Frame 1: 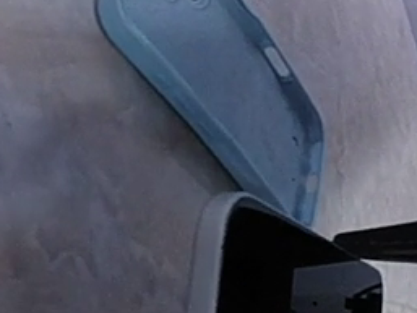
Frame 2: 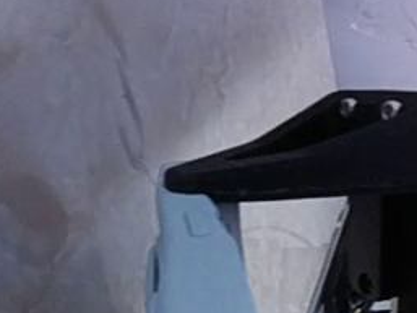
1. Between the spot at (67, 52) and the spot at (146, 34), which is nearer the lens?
spot at (67, 52)
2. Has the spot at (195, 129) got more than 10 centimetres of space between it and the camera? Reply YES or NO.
YES
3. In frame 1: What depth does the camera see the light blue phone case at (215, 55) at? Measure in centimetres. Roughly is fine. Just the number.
24
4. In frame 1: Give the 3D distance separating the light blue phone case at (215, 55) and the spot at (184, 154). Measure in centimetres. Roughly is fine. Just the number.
5
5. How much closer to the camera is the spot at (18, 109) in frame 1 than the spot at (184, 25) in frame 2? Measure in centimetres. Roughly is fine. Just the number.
12
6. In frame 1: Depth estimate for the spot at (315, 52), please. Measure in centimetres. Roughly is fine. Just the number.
36
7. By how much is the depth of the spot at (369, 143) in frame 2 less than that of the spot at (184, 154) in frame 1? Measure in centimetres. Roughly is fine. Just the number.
8
